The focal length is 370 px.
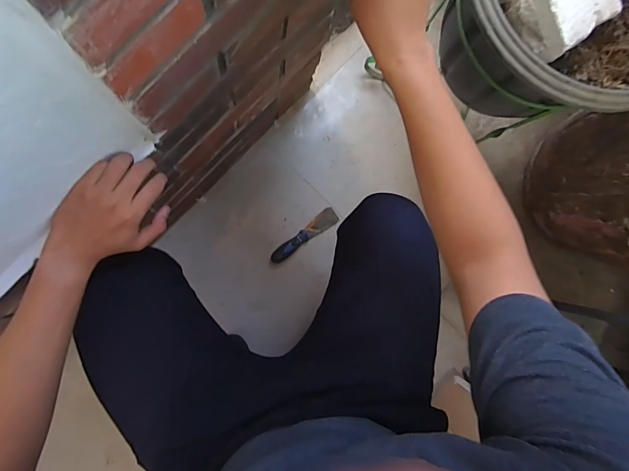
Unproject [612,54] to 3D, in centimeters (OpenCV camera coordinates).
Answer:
(42.9, -26.2, 54.4)

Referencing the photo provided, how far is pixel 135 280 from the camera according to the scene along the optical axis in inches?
23.27

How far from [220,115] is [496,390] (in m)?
0.53

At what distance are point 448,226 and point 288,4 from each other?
13.77 inches

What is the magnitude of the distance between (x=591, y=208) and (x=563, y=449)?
68.1 cm

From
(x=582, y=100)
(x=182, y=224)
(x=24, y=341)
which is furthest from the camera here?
(x=182, y=224)

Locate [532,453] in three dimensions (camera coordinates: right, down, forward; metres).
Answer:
(0.143, 0.144, 0.247)

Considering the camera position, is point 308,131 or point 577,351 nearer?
point 577,351

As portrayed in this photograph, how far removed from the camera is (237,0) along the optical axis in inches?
14.86

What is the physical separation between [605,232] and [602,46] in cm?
37.1

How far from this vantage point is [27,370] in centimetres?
38.8

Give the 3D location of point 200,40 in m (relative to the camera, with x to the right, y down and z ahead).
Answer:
(-0.118, -0.202, 0.378)

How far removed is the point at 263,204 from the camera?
92.7 cm

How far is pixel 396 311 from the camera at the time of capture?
655 mm

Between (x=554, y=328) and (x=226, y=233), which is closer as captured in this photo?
(x=554, y=328)

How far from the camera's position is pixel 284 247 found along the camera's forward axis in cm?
90.0

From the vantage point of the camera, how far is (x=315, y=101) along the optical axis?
93.7cm

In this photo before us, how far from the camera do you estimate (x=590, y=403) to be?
268 millimetres

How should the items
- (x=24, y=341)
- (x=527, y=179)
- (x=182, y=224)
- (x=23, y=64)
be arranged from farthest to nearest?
1. (x=527, y=179)
2. (x=182, y=224)
3. (x=24, y=341)
4. (x=23, y=64)

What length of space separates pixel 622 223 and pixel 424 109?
0.55 metres

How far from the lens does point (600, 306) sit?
1045 mm

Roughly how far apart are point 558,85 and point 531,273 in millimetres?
258

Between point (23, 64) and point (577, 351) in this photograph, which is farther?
point (577, 351)
